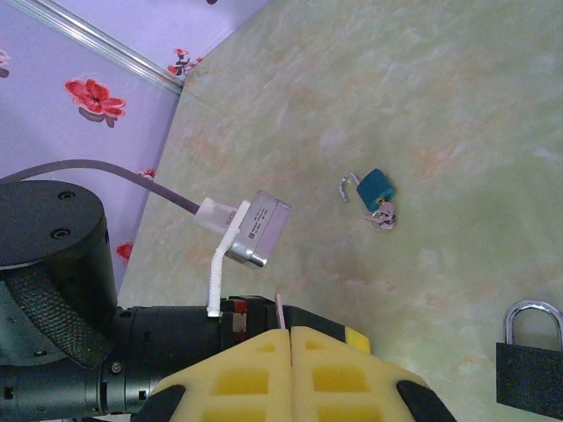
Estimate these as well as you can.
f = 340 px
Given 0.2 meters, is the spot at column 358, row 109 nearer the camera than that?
No.
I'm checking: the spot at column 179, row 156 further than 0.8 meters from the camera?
No.
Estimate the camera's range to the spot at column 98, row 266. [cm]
Roughly 13.9 centimeters.
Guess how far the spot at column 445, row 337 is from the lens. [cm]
Roughly 19.8 centimeters.
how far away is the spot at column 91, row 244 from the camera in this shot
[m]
Roughly 0.131 meters.
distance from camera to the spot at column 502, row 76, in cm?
Roughly 22.4 centimeters.
